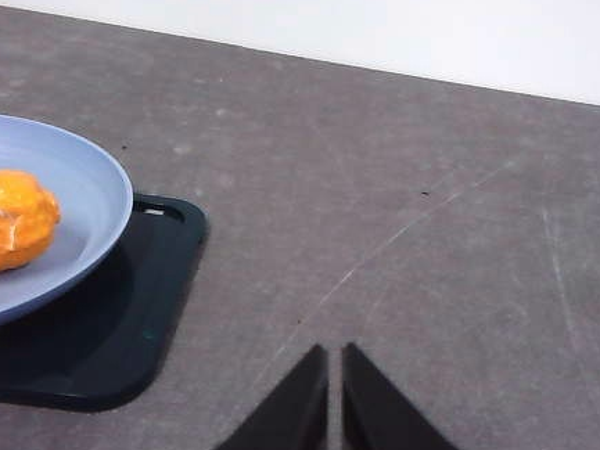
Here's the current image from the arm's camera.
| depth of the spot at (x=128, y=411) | 26 cm |
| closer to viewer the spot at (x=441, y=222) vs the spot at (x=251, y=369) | the spot at (x=251, y=369) |
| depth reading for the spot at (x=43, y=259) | 33 cm |
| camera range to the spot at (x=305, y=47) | 69 cm |
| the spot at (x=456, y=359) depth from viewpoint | 32 cm |
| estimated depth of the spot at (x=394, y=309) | 35 cm |
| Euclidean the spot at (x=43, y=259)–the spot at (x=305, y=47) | 44 cm |
